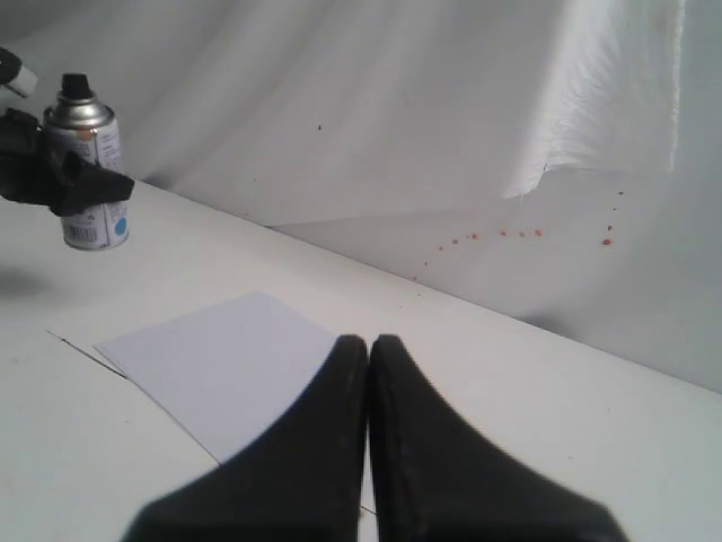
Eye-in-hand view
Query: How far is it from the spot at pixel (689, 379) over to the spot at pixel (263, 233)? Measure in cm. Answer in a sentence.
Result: The straight-line distance between the spot at pixel (689, 379) and the spot at pixel (263, 233) is 61.3 cm.
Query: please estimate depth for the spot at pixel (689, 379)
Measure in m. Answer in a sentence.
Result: The estimated depth of the spot at pixel (689, 379) from the camera is 0.669 m.
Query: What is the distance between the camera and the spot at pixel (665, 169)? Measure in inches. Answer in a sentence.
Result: The z-distance from the camera to the spot at pixel (665, 169) is 23.9 in.
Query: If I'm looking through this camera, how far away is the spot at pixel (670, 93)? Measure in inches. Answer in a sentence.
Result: In camera coordinates, the spot at pixel (670, 93) has a depth of 22.9 in.
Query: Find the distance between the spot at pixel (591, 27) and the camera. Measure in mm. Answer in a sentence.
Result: Measured from the camera, the spot at pixel (591, 27) is 583 mm away.
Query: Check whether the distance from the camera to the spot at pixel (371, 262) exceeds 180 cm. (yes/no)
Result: No.
